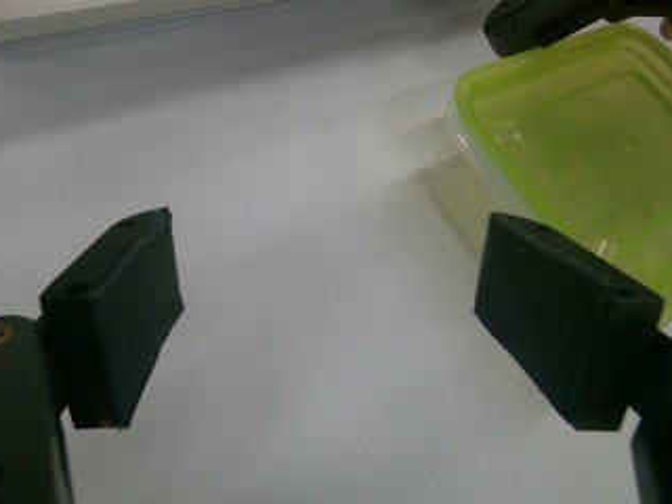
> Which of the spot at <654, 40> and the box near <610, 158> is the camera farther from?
the spot at <654, 40>
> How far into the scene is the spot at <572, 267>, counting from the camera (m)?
about 0.085m
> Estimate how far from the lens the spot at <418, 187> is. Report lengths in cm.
about 21.9cm
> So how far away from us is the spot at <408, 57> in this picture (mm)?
about 259mm
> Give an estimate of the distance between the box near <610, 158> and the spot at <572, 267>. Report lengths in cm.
about 14.5cm
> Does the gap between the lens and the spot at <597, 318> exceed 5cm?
yep
